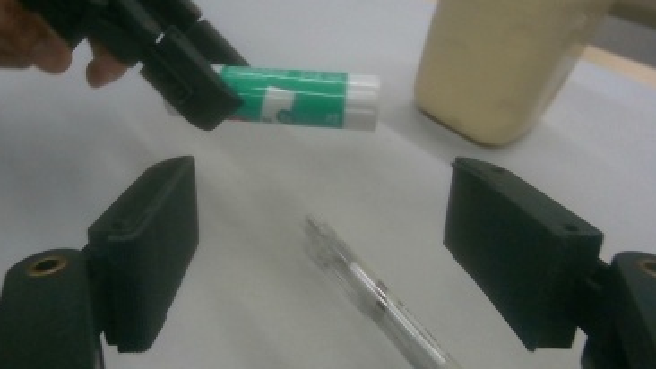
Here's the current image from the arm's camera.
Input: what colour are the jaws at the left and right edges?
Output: they're black.
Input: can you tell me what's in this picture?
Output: a clear pen lies on a pale surface between two open gripper jaws, while another black gripper holds a green and white glue stick near a beige container.
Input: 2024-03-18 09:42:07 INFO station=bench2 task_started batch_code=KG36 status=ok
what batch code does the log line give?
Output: the batch code is KG36.
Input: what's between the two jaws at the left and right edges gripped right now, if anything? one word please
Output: nothing
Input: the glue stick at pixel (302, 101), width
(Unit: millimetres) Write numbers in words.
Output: twenty-three millimetres
